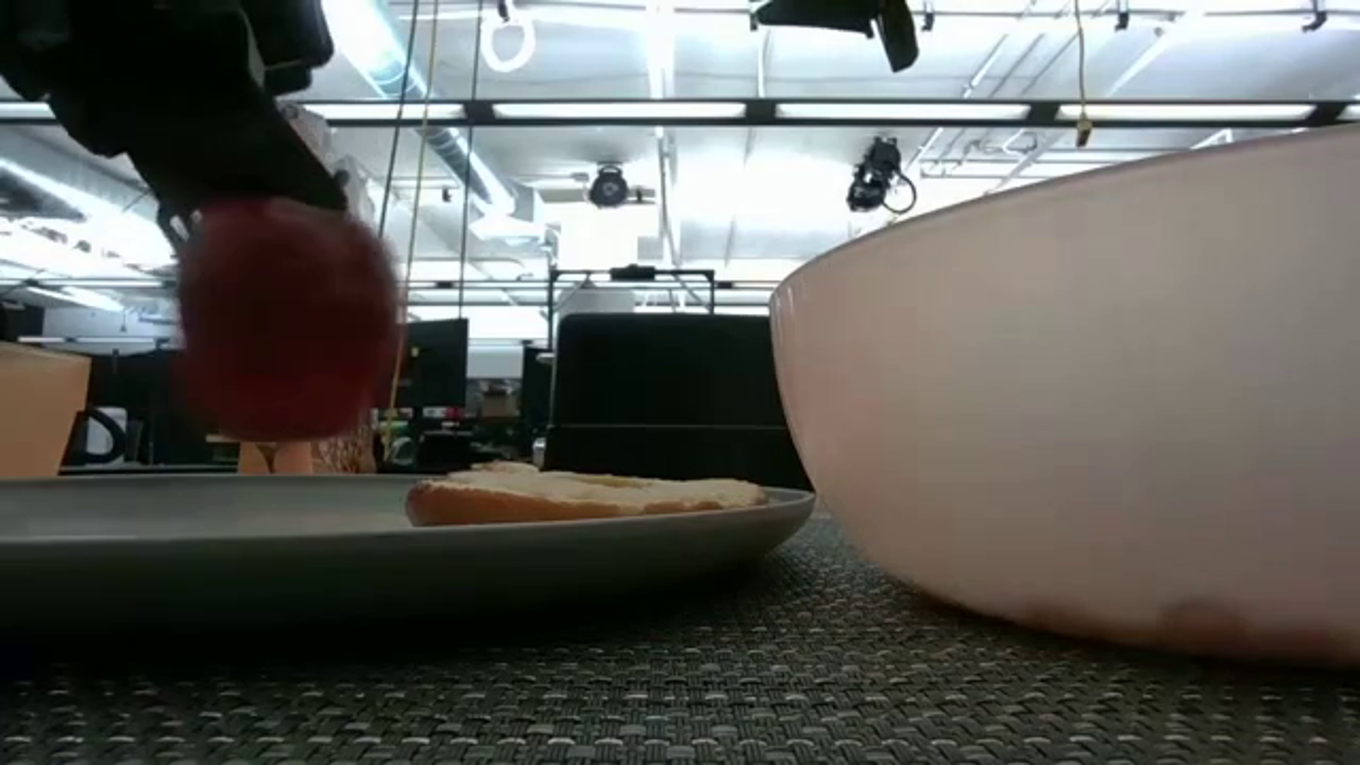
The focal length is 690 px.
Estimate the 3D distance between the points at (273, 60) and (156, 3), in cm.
7.5
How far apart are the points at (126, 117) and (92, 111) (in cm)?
4.0
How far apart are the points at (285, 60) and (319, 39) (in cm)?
1.8
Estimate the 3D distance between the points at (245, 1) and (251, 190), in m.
0.092
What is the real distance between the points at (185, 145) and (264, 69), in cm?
9.1
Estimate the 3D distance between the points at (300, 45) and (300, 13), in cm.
1.5
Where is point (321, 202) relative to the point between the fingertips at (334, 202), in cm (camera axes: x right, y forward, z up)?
-0.2, -0.6, -0.2
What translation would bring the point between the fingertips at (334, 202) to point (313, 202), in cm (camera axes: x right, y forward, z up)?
-0.5, -0.5, -0.1
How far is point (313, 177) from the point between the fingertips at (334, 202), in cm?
1.1
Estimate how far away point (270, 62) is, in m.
0.311
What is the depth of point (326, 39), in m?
0.315
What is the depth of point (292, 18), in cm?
30.1
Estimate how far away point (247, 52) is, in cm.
25.9
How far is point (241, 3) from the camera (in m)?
0.284
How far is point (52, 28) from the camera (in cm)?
24.0
